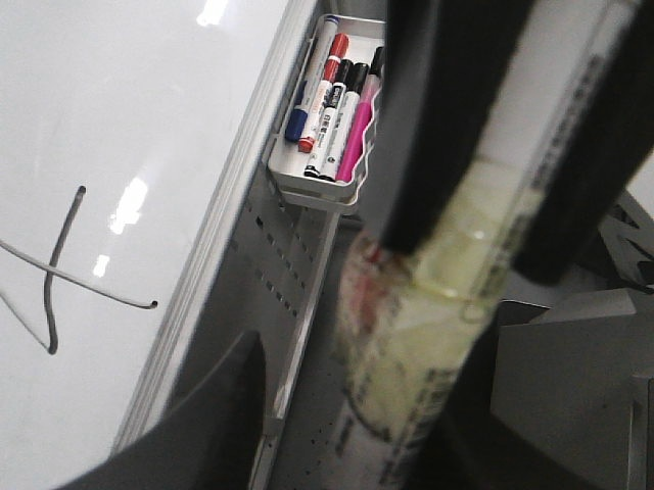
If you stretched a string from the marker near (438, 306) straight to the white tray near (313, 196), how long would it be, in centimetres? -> around 44.9cm
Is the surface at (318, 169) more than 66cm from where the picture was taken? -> no
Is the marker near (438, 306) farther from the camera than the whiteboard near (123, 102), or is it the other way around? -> the whiteboard
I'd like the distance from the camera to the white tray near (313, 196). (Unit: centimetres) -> around 51.1cm
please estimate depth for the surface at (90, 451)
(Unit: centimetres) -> around 24.0cm
